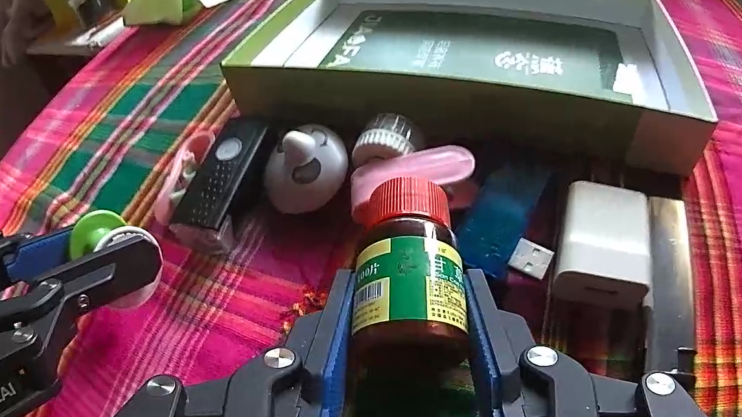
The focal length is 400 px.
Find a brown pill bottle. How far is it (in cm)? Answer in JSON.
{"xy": [409, 277], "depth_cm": 9.6}
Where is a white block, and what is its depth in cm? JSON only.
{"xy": [603, 262], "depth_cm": 11.4}
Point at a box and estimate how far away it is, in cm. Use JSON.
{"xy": [545, 61], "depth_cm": 21.8}
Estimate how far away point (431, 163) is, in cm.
14.5
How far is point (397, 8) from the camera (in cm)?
28.0
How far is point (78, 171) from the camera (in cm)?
20.8
